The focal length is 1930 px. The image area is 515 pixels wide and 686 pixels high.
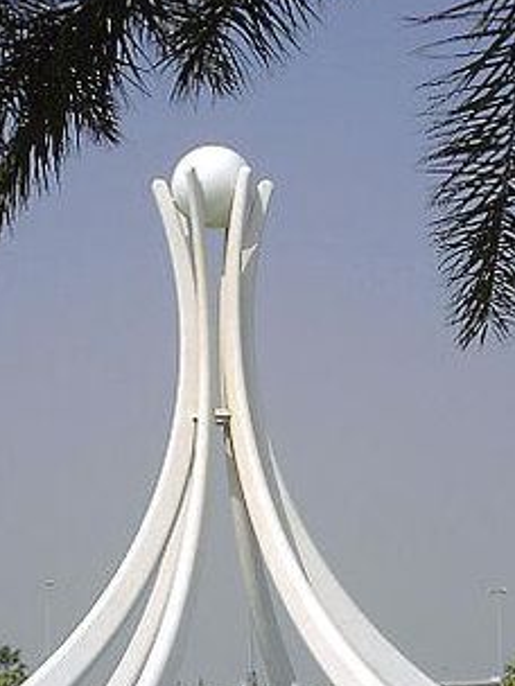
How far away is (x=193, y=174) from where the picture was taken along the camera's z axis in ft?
153

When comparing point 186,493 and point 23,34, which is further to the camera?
point 186,493

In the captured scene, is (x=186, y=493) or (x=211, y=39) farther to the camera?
(x=186, y=493)

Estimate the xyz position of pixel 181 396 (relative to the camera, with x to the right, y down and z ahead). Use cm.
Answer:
(-184, 129, 4700)

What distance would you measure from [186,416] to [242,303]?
309 centimetres

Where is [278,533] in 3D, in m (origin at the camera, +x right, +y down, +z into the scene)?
(0.52, 4.63, 46.77)

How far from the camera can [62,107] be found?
10.6 m

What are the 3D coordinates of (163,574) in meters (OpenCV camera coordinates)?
(-2.31, 5.71, 47.54)

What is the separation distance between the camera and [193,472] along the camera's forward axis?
156 feet

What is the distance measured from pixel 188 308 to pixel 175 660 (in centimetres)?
845

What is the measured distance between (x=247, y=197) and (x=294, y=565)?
895 cm

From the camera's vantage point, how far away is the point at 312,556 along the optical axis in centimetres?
4789

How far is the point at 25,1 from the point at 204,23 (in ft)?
3.17

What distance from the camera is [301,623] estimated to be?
45325 mm

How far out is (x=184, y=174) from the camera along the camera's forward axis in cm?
4653

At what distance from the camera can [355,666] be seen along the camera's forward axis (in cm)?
4384

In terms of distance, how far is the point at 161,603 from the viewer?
155ft

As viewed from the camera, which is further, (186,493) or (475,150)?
(186,493)

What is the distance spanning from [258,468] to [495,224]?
119 feet

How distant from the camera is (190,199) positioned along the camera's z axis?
46379mm

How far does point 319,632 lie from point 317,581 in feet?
9.42
